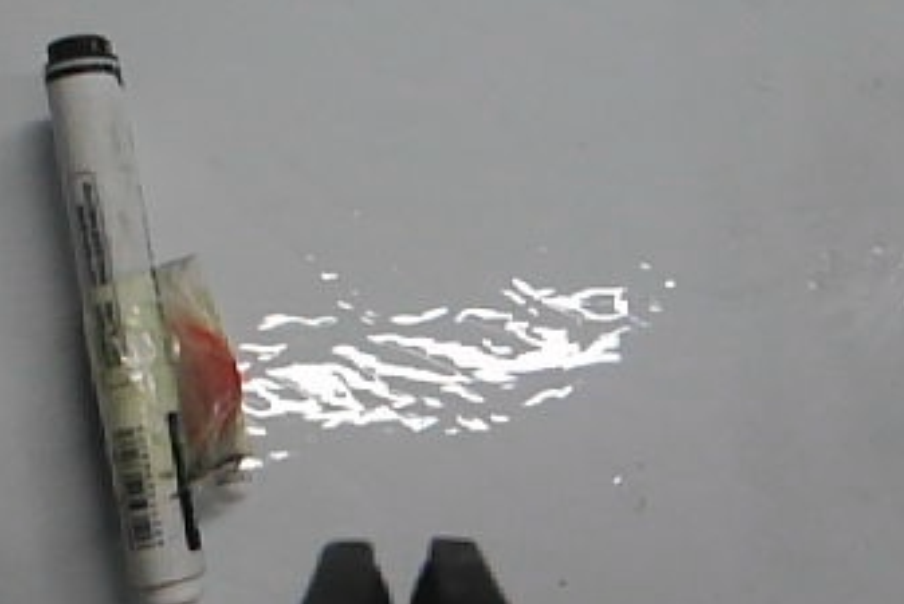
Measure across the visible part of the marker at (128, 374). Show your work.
Real size ~ 1.5 cm
Edges: (95, 380), (172, 368)
Size in the image = sqrt((172 - 95)**2 + (380 - 368)**2) = 78 px
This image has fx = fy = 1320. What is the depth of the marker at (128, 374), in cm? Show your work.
Depth = focal length * real size / size in the image = 1320 * 1.5 / 78 = 25.4 cm
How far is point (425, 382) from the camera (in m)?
0.300
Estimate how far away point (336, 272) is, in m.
0.299
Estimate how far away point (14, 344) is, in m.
0.283
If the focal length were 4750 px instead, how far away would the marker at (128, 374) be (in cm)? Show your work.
Depth = focal length * real size / size in the image = 4750 * 1.5 / 78 = 91.3 cm
